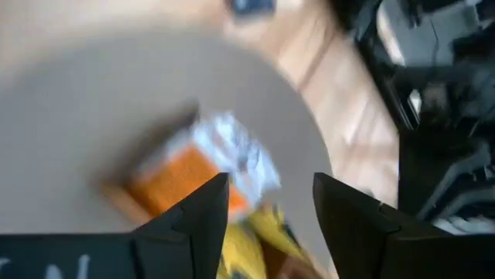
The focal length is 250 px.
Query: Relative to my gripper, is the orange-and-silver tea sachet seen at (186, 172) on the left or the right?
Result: Left.
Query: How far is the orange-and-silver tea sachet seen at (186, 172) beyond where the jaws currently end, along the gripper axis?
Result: 4 centimetres.
